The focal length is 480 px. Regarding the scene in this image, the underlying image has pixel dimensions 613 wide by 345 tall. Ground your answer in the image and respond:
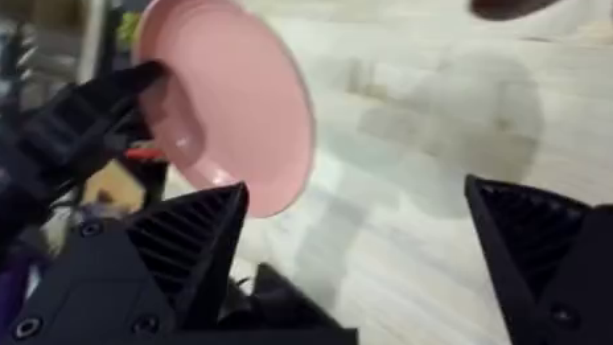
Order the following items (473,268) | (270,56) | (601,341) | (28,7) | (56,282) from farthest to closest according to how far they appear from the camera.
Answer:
(28,7)
(473,268)
(270,56)
(56,282)
(601,341)

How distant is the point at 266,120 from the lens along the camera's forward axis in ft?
1.162

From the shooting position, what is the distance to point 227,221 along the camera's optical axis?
17.1 centimetres

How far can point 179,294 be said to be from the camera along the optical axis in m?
0.137

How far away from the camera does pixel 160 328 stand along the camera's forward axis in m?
0.120

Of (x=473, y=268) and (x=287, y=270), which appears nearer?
(x=473, y=268)

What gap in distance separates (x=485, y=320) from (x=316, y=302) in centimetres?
26.4

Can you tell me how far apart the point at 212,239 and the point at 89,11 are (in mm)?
1993

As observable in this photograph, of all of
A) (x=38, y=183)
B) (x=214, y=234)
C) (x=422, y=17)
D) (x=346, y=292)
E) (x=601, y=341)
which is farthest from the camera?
(x=346, y=292)

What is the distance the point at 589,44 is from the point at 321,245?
16.14 inches

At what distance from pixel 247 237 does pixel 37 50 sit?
1438mm

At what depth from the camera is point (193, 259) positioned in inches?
6.08

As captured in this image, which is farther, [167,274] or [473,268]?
[473,268]

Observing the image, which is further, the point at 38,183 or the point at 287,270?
the point at 287,270

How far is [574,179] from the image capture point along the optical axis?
39.1cm

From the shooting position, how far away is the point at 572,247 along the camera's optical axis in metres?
0.132

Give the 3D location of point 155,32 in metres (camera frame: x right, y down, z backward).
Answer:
(-0.115, -0.108, -0.377)

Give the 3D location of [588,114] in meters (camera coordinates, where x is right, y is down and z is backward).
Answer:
(0.236, -0.048, -0.382)

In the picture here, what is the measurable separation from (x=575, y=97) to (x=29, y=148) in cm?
42.8

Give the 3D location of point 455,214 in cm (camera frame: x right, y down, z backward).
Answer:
(15.3, 4.4, -48.8)

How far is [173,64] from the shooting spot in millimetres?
390

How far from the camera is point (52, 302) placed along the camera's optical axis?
5.18 inches

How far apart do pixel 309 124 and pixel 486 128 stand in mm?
232
